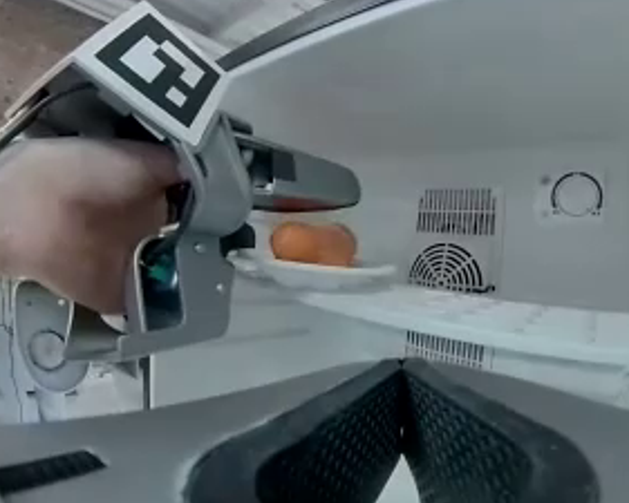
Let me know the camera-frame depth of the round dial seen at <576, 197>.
About 229 mm from the camera.
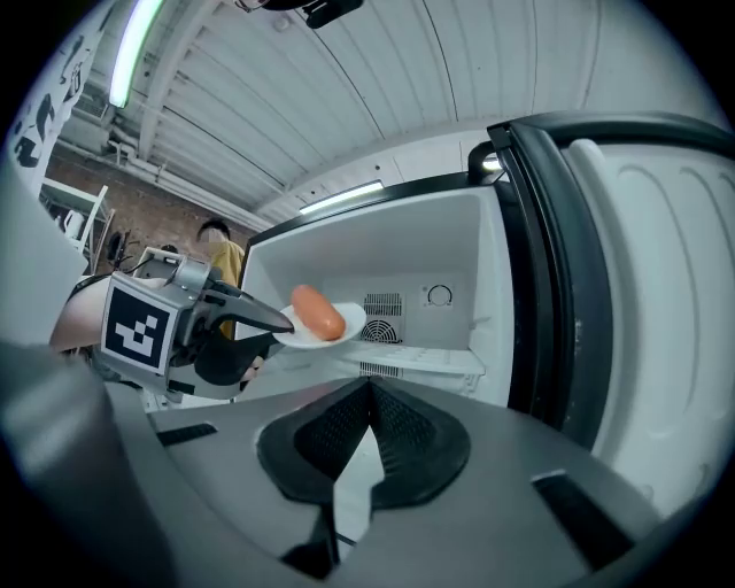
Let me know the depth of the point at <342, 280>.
About 418 mm from the camera.
